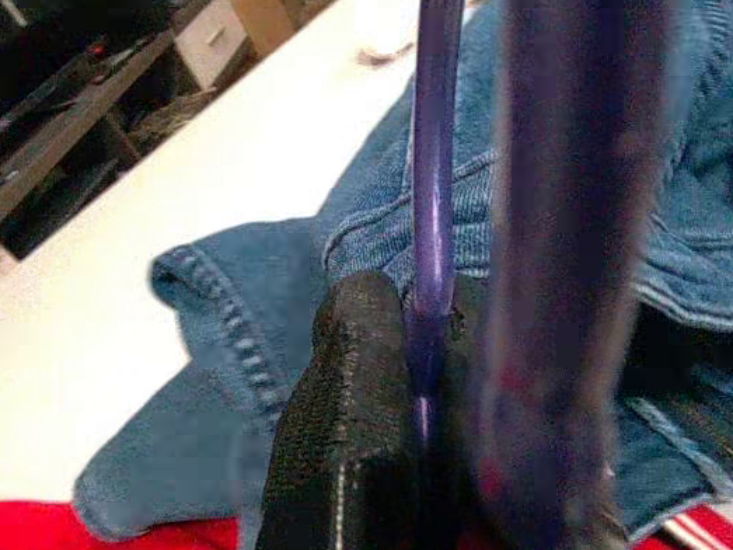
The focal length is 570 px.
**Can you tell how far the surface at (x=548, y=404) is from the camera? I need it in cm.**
The depth is 6 centimeters.

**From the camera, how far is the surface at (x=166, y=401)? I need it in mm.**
It's roughly 286 millimeters from the lens.

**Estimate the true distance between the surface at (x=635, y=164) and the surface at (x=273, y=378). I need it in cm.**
roughly 14 centimeters

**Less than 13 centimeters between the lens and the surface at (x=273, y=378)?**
nope

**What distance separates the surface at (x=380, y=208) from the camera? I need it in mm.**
It's roughly 141 millimeters from the lens.

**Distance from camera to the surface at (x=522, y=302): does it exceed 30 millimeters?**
yep

